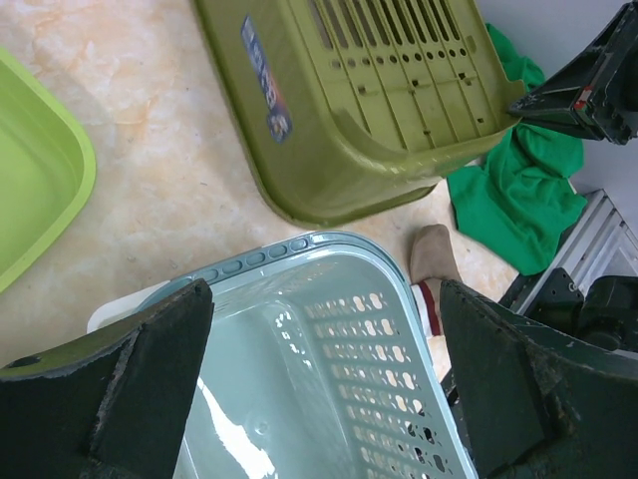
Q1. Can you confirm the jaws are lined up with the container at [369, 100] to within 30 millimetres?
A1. no

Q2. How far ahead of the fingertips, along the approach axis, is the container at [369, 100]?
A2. around 23.2 centimetres

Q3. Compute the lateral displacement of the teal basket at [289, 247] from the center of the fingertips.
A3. 2.3 centimetres to the left

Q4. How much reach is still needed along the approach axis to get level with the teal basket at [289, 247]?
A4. around 7.2 centimetres

